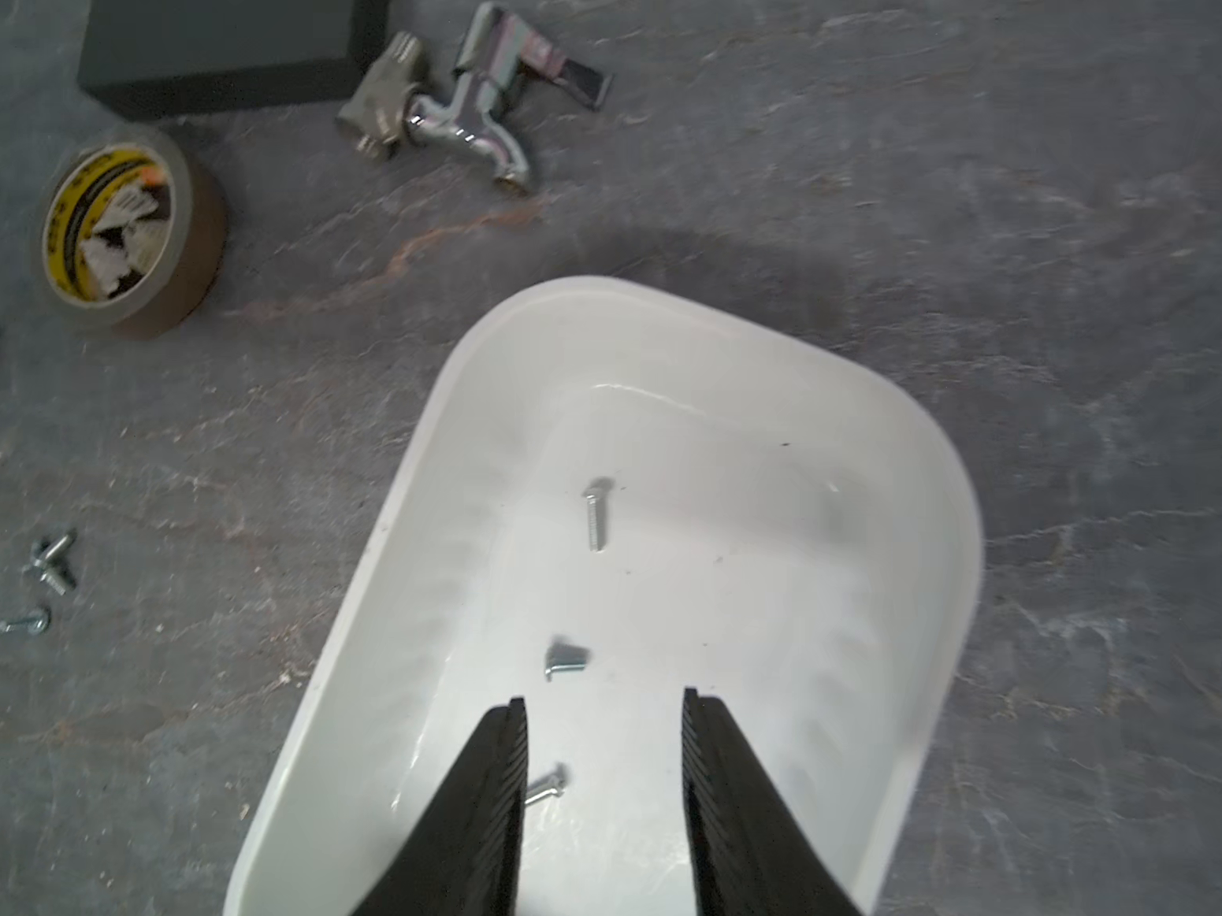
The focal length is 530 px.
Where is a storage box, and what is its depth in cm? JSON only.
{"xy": [956, 495], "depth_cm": 13.9}
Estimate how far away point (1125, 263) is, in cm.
20.1
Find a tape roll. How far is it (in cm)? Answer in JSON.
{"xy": [121, 233], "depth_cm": 27.8}
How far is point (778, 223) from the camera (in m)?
0.226
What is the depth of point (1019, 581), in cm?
19.2
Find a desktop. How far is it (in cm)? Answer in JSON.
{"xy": [1086, 233], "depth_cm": 20.4}
